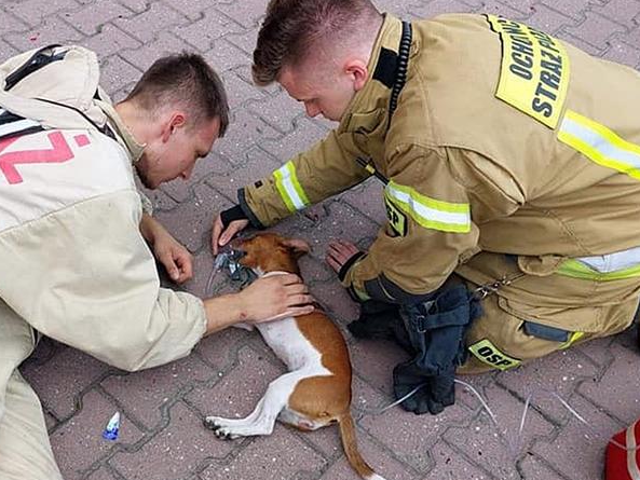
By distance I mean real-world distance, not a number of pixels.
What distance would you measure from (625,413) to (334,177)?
144cm

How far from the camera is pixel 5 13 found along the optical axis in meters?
4.33

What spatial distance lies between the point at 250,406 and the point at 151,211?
36.8 inches

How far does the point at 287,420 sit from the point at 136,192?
3.19ft

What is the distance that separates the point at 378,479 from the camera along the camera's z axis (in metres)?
2.73

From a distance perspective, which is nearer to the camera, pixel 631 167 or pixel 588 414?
pixel 631 167

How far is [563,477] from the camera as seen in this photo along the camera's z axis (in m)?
2.94

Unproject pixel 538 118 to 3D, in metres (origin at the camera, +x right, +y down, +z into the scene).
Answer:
(0.63, -0.35, 2.39)

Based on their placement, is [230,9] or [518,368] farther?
[230,9]

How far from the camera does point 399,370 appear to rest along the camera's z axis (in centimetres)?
306

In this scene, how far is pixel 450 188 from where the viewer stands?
2.38m

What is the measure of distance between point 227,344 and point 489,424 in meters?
1.01

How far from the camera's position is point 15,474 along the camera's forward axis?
93.0 inches

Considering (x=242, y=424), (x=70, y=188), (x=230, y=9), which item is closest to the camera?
(x=70, y=188)

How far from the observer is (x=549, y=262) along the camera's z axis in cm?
276

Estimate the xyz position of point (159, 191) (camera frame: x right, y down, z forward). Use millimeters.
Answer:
(-700, -211, 3605)

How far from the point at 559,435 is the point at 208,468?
1.29 metres

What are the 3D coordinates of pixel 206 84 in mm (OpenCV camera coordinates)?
(-392, -538, 2870)

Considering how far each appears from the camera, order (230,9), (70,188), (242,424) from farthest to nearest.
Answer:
(230,9)
(242,424)
(70,188)

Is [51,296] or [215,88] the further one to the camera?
[215,88]

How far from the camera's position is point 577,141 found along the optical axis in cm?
246

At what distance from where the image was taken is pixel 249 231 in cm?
353

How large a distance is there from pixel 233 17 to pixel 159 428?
258 cm
